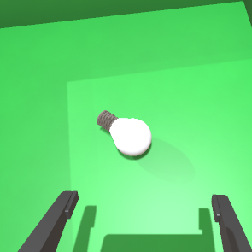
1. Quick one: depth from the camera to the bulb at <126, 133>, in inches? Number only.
7.9
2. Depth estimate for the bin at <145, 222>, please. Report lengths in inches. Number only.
8.0
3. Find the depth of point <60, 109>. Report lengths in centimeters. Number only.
25.1
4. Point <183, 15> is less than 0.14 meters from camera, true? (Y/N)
N
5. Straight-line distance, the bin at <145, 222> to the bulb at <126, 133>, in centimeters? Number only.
7.0
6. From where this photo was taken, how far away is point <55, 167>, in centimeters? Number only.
23.0
